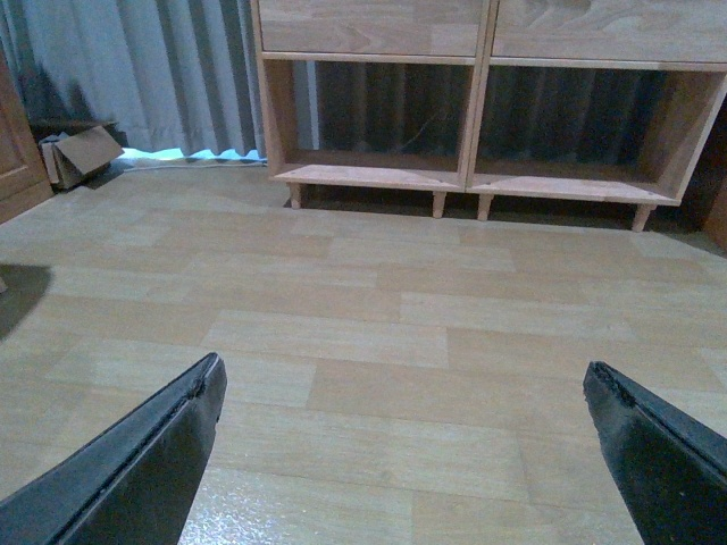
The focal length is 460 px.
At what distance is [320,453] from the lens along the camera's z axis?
686 mm

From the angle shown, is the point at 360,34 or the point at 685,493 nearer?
the point at 685,493

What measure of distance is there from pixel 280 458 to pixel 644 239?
1196 mm

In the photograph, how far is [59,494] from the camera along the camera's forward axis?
2.45 inches

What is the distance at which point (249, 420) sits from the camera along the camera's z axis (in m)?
0.735

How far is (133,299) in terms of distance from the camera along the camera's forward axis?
3.321 ft

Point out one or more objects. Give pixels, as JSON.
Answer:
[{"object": "cardboard box", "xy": [80, 153]}]

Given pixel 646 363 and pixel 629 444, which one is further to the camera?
pixel 646 363

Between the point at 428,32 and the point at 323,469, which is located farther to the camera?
the point at 428,32

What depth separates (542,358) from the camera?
0.873 m

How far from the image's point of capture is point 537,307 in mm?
1011

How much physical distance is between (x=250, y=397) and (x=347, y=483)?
0.230 metres

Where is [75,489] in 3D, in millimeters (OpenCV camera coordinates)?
(-40, 30, 63)

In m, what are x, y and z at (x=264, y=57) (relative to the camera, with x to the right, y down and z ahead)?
(-0.262, -0.589, 1.198)

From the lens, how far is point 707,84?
3.905 feet

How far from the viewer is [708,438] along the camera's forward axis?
74 mm

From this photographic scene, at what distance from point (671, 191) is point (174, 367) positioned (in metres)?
1.423

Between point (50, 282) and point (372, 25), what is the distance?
996 millimetres
